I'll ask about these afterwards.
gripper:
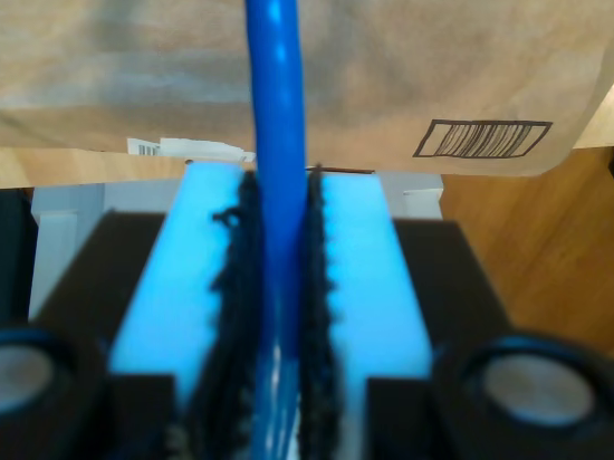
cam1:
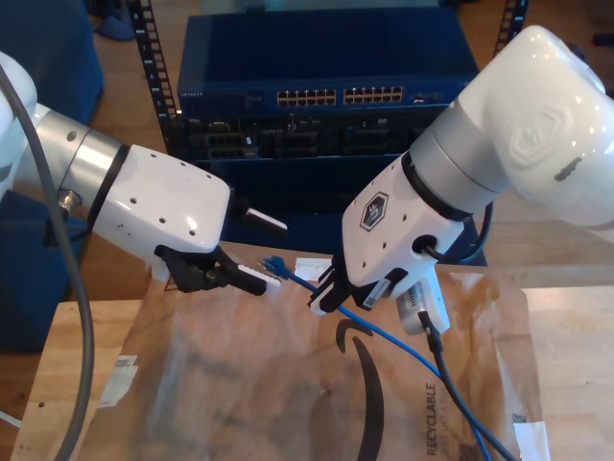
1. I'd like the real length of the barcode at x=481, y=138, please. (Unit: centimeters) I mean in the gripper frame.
7.1 cm
